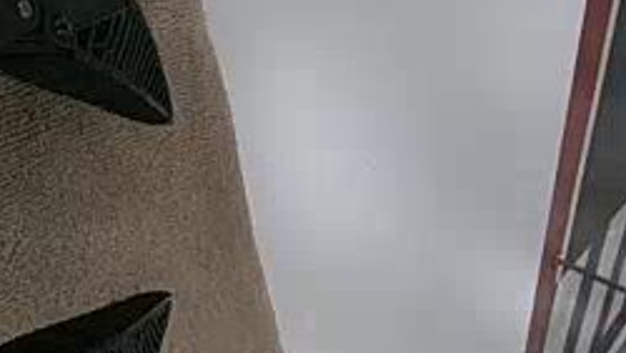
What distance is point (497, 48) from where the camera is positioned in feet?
1.29

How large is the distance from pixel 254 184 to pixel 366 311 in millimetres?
172

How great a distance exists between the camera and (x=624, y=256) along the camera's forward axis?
16.580 ft

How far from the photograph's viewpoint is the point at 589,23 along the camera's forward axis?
2573 millimetres

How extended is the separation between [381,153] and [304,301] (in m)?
0.11

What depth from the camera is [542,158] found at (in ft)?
1.72

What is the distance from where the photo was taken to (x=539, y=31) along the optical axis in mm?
429

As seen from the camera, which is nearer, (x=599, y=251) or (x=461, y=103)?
(x=461, y=103)

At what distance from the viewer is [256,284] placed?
0.30m

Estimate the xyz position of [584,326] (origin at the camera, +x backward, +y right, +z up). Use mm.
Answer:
(-4738, 2526, -1396)

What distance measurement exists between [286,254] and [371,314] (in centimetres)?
12.6

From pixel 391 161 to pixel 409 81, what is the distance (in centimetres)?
5.3

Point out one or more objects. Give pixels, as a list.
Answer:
- towel [211, 221]

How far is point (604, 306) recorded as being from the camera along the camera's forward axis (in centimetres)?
512.3

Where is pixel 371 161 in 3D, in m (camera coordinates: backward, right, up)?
(-0.339, 0.038, 0.009)

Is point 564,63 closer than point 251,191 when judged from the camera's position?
No

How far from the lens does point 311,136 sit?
295 millimetres

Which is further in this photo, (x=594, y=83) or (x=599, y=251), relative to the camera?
(x=599, y=251)
